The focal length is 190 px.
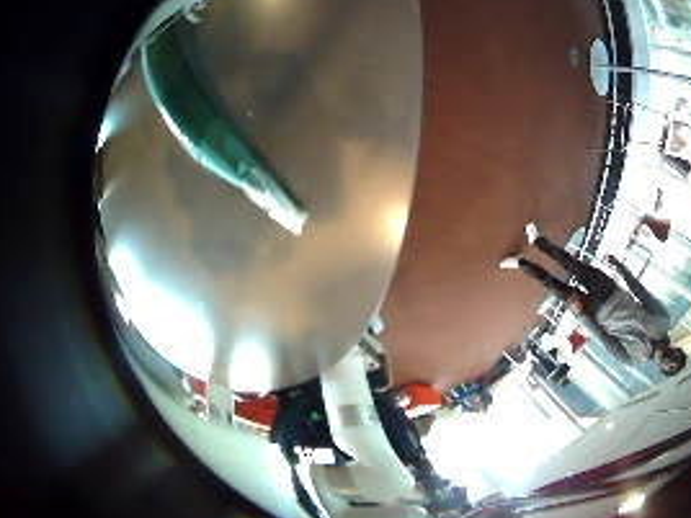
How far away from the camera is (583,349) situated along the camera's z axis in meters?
1.510

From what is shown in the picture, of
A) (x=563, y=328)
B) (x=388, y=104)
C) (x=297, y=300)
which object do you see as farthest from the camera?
(x=563, y=328)

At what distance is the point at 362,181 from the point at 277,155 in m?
0.059

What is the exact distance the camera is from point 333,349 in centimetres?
26.5

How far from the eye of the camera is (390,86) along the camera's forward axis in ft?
0.290

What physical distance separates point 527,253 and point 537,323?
298.6cm

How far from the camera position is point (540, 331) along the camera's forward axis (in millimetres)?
3003

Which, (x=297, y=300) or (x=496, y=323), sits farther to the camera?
(x=496, y=323)

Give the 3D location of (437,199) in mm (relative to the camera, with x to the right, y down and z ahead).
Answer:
(492, -321, 958)

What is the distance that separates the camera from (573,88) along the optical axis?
1.021 feet

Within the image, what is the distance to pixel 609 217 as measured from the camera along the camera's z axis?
2.508ft

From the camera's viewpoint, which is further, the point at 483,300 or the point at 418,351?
the point at 418,351

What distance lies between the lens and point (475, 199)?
3.144ft

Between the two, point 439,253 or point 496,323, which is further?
point 496,323

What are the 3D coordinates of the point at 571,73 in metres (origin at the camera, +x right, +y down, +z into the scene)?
(1.435, -1.285, 0.243)

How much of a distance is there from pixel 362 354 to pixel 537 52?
1.710 m

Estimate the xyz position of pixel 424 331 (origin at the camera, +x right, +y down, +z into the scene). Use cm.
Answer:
(68.8, 73.2, 179.6)

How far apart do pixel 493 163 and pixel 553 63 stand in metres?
0.922

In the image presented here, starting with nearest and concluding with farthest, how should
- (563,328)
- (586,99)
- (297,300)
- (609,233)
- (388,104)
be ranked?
(388,104) → (297,300) → (586,99) → (609,233) → (563,328)

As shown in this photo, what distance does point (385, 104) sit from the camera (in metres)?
0.096

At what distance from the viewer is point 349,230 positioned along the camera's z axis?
0.508 feet

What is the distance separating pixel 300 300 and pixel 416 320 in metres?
1.677

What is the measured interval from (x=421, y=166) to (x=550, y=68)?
3.934 feet
